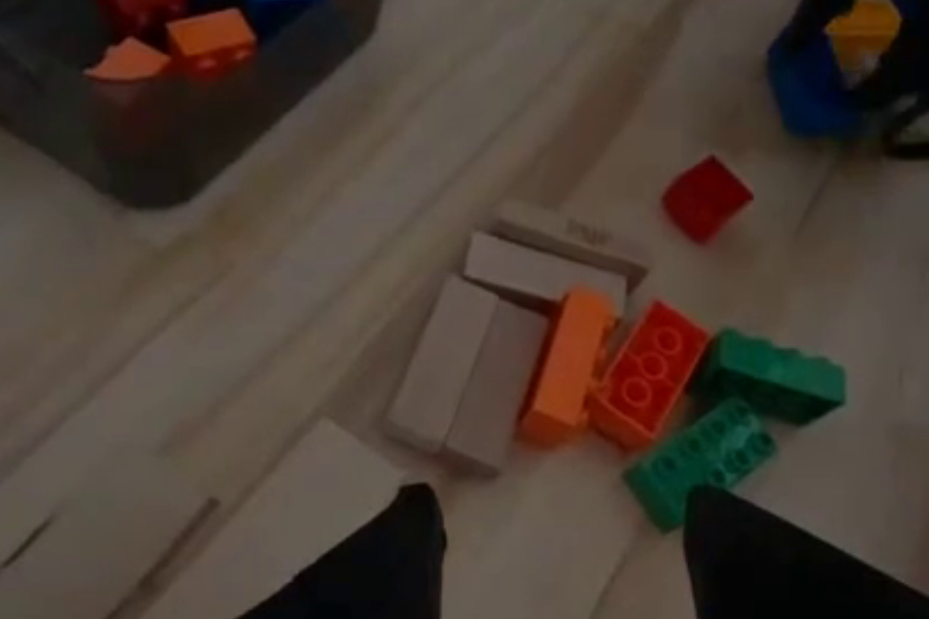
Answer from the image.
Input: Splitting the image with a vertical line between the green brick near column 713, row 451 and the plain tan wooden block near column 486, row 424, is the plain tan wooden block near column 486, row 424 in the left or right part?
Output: Left.
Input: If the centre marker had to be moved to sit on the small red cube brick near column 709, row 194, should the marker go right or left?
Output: Right.
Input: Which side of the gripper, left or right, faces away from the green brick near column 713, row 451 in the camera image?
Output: Left.
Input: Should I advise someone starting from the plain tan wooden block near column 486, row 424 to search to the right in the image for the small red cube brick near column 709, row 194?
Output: Yes.
